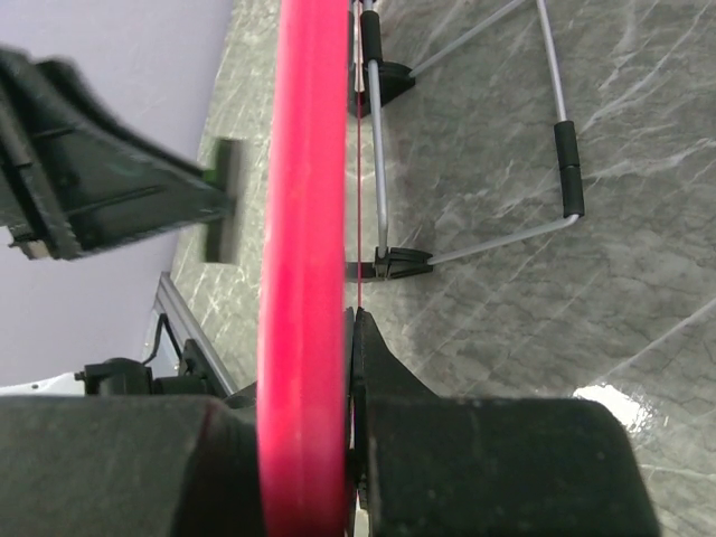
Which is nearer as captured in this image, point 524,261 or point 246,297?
point 524,261

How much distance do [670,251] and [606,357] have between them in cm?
6.0

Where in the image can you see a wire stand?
(474, 248)

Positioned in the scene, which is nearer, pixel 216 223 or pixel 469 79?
pixel 216 223

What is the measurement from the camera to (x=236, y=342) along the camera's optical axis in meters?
0.541

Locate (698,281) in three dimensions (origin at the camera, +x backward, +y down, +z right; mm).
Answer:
(-197, 7, 151)

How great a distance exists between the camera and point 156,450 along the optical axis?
0.031m

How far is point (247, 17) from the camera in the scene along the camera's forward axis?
23.58 inches

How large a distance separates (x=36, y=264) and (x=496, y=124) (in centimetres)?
70.5

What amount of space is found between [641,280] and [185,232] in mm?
665

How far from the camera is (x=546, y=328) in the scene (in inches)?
9.77

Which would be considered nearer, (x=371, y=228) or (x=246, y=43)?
(x=371, y=228)

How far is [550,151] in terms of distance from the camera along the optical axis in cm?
25.5

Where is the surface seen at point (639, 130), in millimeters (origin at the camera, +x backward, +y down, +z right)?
(-220, -69, 138)

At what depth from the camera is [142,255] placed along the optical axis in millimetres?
752

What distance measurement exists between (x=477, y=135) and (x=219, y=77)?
0.511 m

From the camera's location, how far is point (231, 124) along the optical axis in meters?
0.612

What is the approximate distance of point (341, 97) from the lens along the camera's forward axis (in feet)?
0.211
